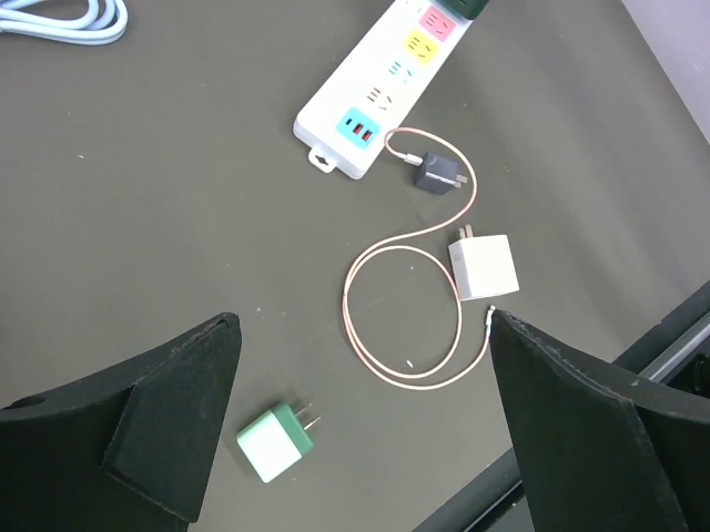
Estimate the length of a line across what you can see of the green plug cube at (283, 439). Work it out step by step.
Real size: about 4.3 cm
Edge pixels: (264, 413), (298, 459)
Size in pixels = sqrt((298 - 264)^2 + (459 - 413)^2) = 57 px
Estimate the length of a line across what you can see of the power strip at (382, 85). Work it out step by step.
Real size: about 7.8 cm
Edge pixels: (345, 59), (411, 106)
Size in pixels = sqrt((411 - 345)^2 + (106 - 59)^2) = 81 px
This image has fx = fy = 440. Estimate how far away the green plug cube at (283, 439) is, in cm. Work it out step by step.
Depth = focal length * real size / size in pixels = 440 * 4.3 / 57 = 33.2 cm
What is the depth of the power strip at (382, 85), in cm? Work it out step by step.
Depth = focal length * real size / size in pixels = 440 * 7.8 / 81 = 42.4 cm
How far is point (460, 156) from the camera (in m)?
0.47
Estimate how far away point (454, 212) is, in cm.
44.7
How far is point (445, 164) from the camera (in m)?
0.42
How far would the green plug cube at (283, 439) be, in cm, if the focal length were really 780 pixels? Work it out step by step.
Depth = focal length * real size / size in pixels = 780 * 4.3 / 57 = 58.8 cm
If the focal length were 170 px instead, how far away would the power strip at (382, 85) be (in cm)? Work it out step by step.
Depth = focal length * real size / size in pixels = 170 * 7.8 / 81 = 16.4 cm
